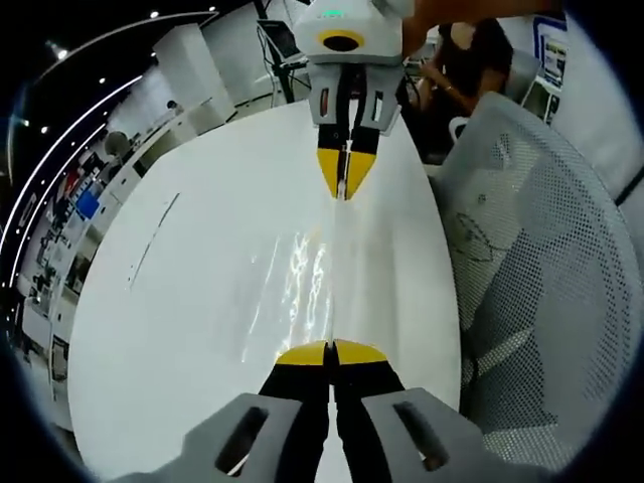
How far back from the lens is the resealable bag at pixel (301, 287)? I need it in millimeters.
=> Estimated at 239 mm.
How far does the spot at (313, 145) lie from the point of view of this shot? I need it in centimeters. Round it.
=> Estimated at 42 cm.
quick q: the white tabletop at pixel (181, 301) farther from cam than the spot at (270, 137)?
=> No
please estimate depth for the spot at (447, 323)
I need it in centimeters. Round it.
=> I'd estimate 18 cm.
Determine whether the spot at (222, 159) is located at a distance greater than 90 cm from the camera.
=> No
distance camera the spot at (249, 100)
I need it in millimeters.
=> I'd estimate 3857 mm.
